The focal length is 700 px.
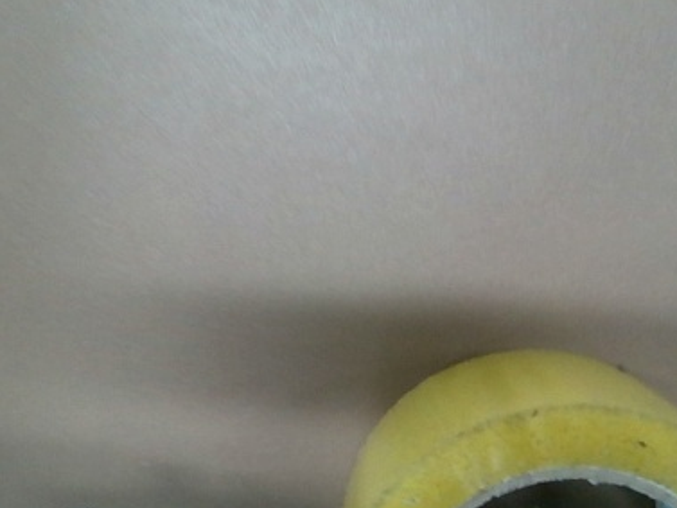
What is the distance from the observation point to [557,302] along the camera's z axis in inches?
7.48

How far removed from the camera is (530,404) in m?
0.143

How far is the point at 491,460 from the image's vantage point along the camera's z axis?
14.0 centimetres

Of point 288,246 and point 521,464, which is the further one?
point 288,246

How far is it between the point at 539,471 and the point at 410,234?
7.4 centimetres

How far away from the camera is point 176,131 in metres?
0.191

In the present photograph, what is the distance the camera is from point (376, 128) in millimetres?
188

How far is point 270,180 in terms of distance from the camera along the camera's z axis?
191mm

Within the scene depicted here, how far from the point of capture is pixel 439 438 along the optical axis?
5.73 inches

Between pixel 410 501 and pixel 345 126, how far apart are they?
98mm

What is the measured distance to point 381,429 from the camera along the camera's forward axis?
18.5cm

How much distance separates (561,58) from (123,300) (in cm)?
13.7

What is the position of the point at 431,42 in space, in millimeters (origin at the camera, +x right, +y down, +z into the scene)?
(25, -56, 185)

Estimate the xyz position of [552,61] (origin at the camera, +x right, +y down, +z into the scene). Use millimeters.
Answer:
(57, -51, 184)

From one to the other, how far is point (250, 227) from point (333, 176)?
27mm

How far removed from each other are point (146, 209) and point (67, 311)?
0.037 metres

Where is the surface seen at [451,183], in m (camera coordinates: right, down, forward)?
(0.031, -0.019, 0.188)

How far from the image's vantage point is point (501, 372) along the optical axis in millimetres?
170

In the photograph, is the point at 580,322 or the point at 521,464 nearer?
the point at 521,464

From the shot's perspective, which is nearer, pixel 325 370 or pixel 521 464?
pixel 521 464

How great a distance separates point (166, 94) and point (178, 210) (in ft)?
0.104
